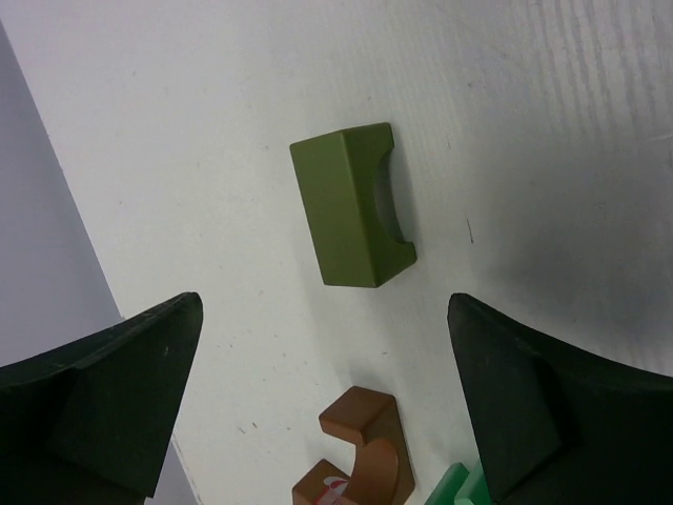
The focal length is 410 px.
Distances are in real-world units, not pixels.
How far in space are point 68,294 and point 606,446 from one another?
529 millimetres

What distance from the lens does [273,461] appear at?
33.1cm

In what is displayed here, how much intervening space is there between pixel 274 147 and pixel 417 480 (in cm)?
19.7

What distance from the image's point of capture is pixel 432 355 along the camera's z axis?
192 mm

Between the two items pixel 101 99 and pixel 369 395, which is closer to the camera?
pixel 369 395

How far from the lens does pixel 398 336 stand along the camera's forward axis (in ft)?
0.662

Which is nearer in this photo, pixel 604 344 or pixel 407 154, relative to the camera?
pixel 604 344

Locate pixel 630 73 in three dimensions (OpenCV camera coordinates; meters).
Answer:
(0.082, -0.052, 0.116)

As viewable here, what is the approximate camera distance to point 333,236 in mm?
165

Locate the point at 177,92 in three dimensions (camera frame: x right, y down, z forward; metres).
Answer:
(-0.102, -0.100, 0.249)

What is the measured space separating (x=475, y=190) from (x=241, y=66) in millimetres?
136

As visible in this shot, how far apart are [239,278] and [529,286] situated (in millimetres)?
183

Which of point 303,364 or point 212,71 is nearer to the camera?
point 212,71

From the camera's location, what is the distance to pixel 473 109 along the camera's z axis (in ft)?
0.481

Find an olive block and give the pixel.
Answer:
(352, 215)

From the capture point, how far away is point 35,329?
432mm

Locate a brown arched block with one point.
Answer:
[361, 453]

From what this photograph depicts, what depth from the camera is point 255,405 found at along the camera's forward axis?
319mm

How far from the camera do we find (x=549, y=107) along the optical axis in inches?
5.17
